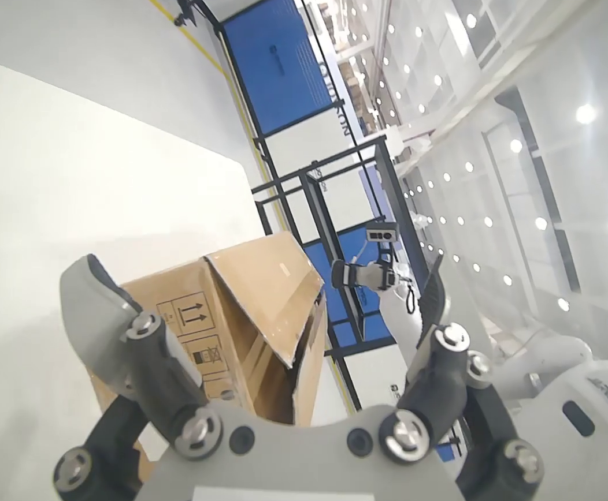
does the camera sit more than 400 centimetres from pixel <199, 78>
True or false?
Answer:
False
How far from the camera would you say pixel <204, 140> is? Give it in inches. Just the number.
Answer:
84.5
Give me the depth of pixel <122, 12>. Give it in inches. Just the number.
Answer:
61.5
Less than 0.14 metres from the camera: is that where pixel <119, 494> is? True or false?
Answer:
True
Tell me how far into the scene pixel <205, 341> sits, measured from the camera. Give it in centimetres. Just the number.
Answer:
22.3
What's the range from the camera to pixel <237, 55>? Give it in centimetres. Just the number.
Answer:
330.7
